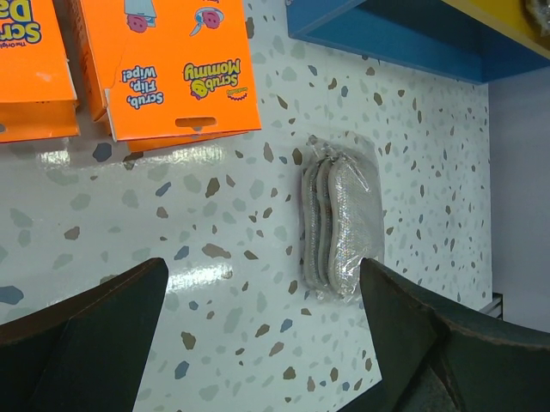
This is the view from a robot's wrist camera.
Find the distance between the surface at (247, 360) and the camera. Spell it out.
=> Thirty-four centimetres.
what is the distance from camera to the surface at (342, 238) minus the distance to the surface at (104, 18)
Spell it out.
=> Sixteen centimetres.
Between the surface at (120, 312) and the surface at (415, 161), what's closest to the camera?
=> The surface at (120, 312).
